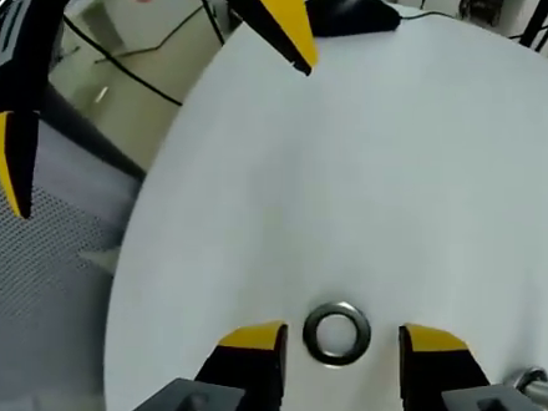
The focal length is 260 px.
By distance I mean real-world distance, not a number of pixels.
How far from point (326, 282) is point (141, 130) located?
1.517 m

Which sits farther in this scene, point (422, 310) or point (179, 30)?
point (179, 30)

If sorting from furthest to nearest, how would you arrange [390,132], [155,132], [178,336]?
[155,132]
[390,132]
[178,336]

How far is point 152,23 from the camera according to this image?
1547 millimetres

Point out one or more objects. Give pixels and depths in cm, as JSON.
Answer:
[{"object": "large dark washer", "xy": [335, 331], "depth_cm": 12.1}]

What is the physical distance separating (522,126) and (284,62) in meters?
0.213

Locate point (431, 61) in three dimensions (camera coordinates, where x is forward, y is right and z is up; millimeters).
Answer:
(179, 132, 132)

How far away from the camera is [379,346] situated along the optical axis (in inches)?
4.46

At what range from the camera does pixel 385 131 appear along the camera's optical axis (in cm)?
15.9

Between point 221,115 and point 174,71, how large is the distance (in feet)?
5.154

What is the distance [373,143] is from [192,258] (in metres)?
0.133

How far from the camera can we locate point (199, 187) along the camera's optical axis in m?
0.170

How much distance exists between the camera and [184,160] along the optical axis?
182 mm

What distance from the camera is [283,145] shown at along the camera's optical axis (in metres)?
0.169

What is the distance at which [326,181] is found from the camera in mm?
153

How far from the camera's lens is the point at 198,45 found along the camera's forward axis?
1494 millimetres

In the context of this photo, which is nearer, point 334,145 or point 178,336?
point 178,336

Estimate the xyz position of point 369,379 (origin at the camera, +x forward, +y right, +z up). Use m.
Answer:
(0.108, 0.044, -0.090)
